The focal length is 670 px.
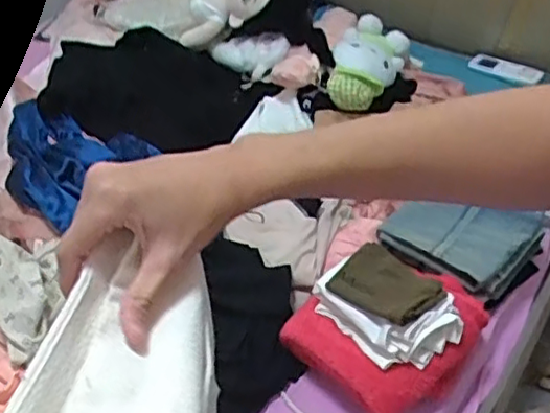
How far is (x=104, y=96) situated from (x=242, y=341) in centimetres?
77.2

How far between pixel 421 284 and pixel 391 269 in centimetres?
6.2

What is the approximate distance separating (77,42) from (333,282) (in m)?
0.91

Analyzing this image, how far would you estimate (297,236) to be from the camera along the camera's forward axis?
1139 millimetres

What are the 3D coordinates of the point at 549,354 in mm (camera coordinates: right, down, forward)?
(639, 346, 1560)

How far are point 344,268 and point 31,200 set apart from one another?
54.5 centimetres

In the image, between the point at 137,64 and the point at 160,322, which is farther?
the point at 137,64

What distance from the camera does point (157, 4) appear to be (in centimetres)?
152.4

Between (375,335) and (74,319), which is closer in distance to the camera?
(74,319)

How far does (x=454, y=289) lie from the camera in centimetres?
108.5

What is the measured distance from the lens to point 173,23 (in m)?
1.52

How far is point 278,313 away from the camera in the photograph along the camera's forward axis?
1.09m

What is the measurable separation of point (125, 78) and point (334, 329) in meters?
0.82

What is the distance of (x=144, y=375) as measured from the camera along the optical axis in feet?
1.19

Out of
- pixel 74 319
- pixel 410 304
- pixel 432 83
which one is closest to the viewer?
pixel 74 319

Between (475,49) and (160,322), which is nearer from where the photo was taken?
(160,322)

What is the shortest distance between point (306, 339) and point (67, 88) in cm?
89.5

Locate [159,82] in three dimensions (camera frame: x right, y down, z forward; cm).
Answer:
(-26.0, -28.0, 150.6)

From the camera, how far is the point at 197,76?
1499 millimetres

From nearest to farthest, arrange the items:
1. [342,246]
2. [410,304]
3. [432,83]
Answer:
[410,304]
[342,246]
[432,83]

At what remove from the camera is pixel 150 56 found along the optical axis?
151.2 cm

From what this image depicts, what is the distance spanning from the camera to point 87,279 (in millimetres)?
379

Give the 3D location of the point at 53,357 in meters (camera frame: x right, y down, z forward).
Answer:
(-0.119, 0.081, 0.356)
